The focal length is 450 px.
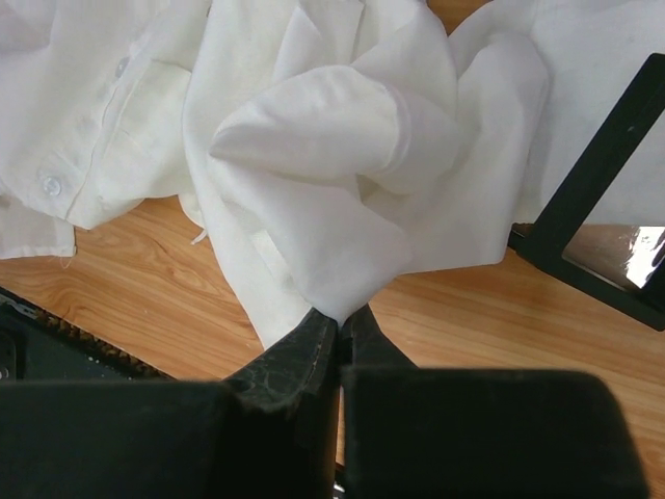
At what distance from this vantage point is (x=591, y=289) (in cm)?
14.1

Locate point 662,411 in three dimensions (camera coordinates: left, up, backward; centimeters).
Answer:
(-13.4, -6.6, -17.1)

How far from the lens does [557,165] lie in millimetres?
167

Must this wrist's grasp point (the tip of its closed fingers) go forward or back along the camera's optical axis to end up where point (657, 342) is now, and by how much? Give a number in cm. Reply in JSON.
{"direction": "forward", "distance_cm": 2.0}

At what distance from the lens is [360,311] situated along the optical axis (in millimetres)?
123

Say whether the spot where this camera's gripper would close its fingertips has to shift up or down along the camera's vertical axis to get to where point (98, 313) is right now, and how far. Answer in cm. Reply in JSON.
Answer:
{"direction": "down", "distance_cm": 3.1}

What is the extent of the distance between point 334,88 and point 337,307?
0.065 m

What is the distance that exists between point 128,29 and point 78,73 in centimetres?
3.9

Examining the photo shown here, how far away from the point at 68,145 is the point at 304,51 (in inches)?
7.34

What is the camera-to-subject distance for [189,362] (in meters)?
0.305

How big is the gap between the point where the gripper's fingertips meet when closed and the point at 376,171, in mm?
44

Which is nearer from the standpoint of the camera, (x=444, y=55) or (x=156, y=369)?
(x=444, y=55)

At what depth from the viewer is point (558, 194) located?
131 mm

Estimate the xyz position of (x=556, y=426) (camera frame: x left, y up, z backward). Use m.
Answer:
(-0.016, -0.013, -0.031)

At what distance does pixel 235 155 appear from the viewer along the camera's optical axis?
0.124 m

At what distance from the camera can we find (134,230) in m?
0.315

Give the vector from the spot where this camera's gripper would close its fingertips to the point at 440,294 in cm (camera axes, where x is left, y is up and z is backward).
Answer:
(-4.8, -0.5, -6.3)

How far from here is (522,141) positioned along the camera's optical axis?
0.513 feet

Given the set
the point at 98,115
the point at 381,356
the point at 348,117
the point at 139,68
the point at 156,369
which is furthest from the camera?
the point at 156,369

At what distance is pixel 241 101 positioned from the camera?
176 mm

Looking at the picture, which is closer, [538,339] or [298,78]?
[298,78]

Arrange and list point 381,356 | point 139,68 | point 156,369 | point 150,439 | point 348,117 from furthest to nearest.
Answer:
point 156,369, point 139,68, point 348,117, point 381,356, point 150,439

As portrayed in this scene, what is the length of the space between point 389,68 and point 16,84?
230mm

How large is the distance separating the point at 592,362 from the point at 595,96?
4.28 inches

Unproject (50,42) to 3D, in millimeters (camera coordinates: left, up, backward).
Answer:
(154, 114, -252)

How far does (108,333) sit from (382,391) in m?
0.359

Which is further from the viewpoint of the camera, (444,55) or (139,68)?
(139,68)
